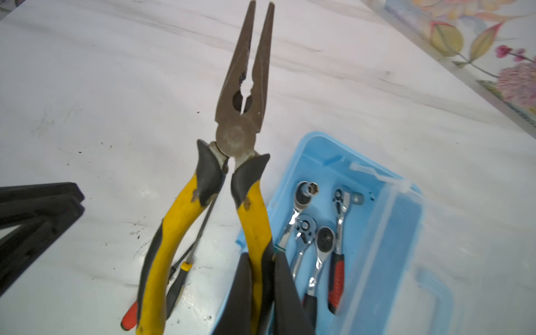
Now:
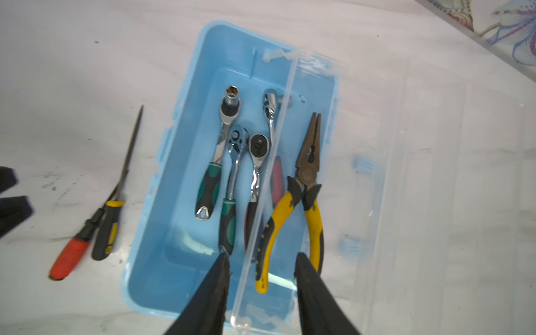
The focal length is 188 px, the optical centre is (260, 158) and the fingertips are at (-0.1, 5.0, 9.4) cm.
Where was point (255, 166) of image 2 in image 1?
[319, 259]
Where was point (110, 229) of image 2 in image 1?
[179, 291]
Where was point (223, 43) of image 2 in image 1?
[315, 145]
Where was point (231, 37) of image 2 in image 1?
[324, 143]
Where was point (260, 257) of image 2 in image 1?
out of view
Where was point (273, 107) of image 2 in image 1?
[346, 205]
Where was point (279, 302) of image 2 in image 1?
out of view
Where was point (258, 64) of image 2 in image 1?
[340, 163]
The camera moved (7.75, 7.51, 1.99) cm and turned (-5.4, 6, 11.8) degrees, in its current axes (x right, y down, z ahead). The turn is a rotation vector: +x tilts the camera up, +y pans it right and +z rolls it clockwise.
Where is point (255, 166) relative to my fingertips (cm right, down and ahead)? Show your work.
Match in image 1: (319, 259)
Lens distortion: small, but non-square pixels can throw off triangulation
Depth by eye ~ 24.4 cm
Right of the camera = (x - centre x) * depth / focal length = (255 - 260) * 24.4 / 188 = -0.6 cm
Down from the camera = (y - centre y) * depth / focal length = (166 - 158) * 24.4 / 188 = 1.0 cm
Offset = (right, down, depth) - fingertips = (-0.6, 1.0, 24.4) - (-0.1, 5.0, 9.4) = (-0.5, -4.0, 15.0) cm
If I closed now, would that point be between the fingertips? no
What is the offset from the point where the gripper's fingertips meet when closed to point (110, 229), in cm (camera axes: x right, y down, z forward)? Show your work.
Match in image 1: (179, 291)
Lens distortion: small
Corrected for the turn = (179, 291) rotated by (5.4, -6, -11.8) degrees = (188, 286)
Shift in x = 188 - 110 = 78 px
Pixels from centre = 188 - 260 = -72 px
Depth = (focal length * move right - pixels from centre * move ahead) / shift = (188 * 7.75 - (-72) * 1.99) / 78 = (1457 - (-143.28)) / 78 = 1600.28 / 78 = 20.5 cm
Right of the camera ~ -16.4 cm
Down from the camera ~ 7.3 cm
Offset = (right, down, depth) - fingertips = (-16.4, 7.3, 20.5) - (-0.1, 5.0, 9.4) = (-16.3, 2.3, 11.1) cm
If I closed now, would that point be between the fingertips? no
